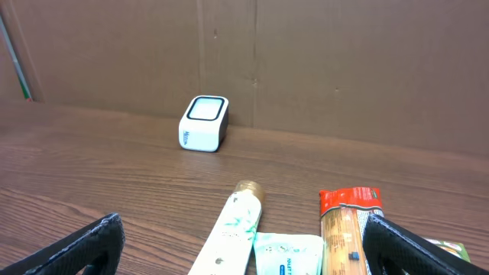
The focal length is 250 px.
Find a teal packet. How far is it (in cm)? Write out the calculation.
Location: (287, 253)
Opposite edges: (255, 253), (322, 253)
Apparent size = 322 - 255 = 67 px
Actual size ~ 7.4 cm
Distance = focal length * actual size / apparent size = 250 * 7.4 / 67 = 27.6 cm
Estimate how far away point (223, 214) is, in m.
0.31
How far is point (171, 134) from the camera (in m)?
0.62
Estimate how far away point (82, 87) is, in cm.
79.1
